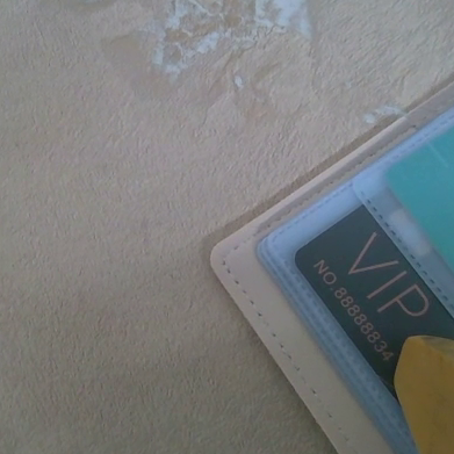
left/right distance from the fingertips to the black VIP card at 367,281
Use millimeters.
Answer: Lining my fingers up with the black VIP card at 367,281 takes a sideways move of 45 millimeters to the right.
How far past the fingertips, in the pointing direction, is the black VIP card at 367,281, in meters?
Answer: Along the tool axis, the black VIP card at 367,281 sits beyond the tool tip by 0.015 meters.
